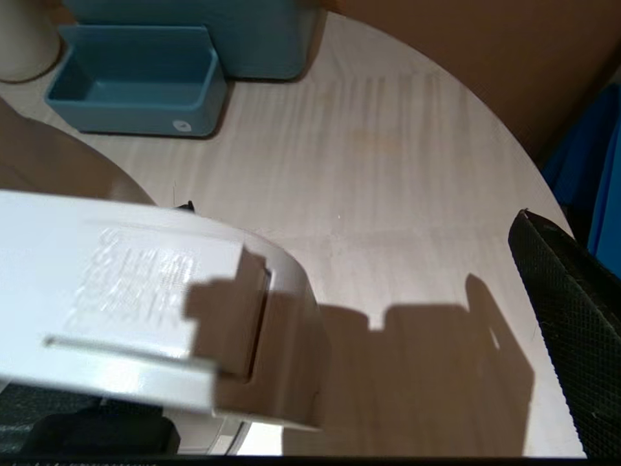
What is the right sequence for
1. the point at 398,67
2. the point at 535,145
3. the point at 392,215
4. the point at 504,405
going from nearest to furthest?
the point at 504,405 < the point at 392,215 < the point at 398,67 < the point at 535,145

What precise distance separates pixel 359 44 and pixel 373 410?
0.892 ft

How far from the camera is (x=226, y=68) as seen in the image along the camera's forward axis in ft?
1.04

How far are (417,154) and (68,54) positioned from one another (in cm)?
26.4

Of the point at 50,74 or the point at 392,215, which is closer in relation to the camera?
the point at 392,215

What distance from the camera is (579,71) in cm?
51.1

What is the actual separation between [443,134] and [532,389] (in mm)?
167

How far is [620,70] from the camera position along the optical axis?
0.48 m

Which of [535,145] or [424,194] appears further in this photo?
[535,145]

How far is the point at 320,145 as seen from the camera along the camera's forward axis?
0.29 meters

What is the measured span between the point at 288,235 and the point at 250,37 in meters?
0.14

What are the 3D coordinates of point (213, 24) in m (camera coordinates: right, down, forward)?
(-0.064, -0.138, 0.279)

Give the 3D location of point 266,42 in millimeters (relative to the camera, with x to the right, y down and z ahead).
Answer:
(-30, -132, 289)

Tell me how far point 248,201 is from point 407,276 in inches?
4.44

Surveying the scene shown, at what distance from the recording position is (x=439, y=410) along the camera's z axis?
8.07 inches

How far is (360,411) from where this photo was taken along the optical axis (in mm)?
211

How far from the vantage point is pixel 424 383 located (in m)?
0.21

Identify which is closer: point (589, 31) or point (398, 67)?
point (398, 67)

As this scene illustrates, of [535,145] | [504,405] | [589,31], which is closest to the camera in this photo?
[504,405]

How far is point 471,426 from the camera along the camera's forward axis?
7.86 inches

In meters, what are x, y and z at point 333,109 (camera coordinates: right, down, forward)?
(0.017, -0.090, 0.304)

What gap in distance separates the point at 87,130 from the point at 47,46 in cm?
10.4

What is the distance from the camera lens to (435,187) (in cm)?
26.2
